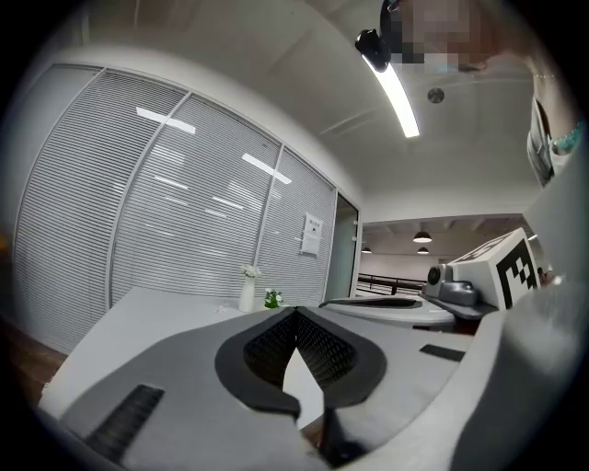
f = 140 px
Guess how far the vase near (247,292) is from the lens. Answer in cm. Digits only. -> 84.4
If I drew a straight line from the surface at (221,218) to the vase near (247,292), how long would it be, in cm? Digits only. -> 62.0
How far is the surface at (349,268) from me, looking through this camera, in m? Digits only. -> 2.590
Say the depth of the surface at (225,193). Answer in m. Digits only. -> 1.067
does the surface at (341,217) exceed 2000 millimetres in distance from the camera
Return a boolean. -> true
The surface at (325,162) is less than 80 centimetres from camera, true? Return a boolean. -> false
